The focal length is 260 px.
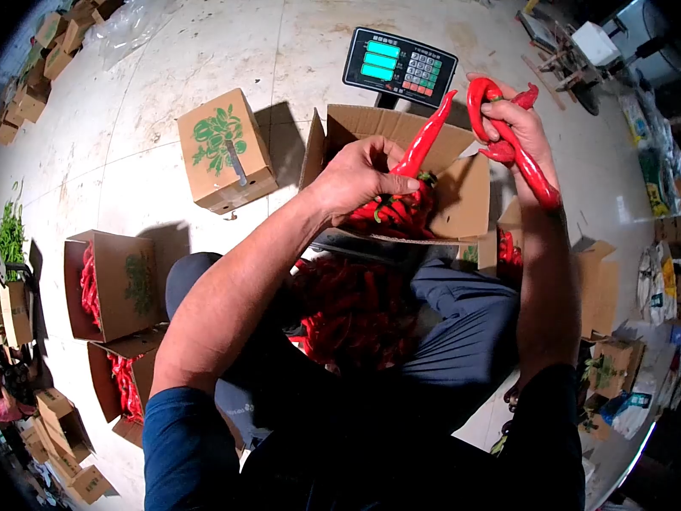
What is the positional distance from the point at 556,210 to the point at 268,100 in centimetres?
87.7

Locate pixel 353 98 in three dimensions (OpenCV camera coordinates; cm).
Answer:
(4.3, -53.9, 77.9)

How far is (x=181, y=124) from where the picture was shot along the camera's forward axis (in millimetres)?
582

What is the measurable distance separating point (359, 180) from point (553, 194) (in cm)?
21.5

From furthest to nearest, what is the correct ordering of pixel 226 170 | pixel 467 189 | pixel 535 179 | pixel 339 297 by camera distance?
pixel 339 297, pixel 226 170, pixel 467 189, pixel 535 179

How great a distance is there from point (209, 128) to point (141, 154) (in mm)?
414

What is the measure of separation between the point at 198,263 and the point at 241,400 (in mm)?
209

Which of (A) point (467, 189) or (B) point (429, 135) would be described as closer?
(B) point (429, 135)

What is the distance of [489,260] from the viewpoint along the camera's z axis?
21.80 inches

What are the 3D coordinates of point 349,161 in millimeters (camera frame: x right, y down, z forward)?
(9, -101, 266)

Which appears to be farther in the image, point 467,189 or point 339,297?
point 339,297

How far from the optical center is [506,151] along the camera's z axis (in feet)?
0.752

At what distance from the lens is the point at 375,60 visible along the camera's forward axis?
452mm

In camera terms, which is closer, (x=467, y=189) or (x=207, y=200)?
(x=467, y=189)

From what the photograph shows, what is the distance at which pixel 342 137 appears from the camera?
49.7 cm

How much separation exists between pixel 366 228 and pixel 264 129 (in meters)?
0.511

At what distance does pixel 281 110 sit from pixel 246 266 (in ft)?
2.396

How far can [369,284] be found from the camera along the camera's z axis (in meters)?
0.686

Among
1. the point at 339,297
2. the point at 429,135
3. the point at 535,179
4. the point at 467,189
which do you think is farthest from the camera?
the point at 339,297

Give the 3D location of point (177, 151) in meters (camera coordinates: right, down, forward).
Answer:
(-0.594, -0.378, 0.762)

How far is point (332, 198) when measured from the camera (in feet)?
0.853

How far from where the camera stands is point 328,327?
675mm

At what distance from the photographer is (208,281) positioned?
0.238 metres
